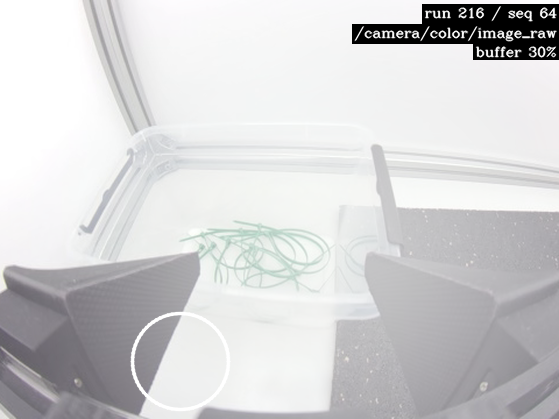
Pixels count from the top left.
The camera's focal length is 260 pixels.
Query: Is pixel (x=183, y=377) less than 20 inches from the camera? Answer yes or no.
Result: Yes
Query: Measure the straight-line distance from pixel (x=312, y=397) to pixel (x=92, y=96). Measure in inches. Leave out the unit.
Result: 20.5
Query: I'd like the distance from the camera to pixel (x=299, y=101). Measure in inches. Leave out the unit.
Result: 16.2
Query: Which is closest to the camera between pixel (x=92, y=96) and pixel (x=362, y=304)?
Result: pixel (x=362, y=304)
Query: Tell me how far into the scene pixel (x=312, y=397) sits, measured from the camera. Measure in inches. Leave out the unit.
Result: 9.6
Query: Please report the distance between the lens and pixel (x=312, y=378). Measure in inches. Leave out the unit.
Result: 10.1
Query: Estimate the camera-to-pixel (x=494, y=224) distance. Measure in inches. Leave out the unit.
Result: 13.5
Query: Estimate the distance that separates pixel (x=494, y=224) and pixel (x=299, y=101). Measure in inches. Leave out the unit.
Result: 15.8
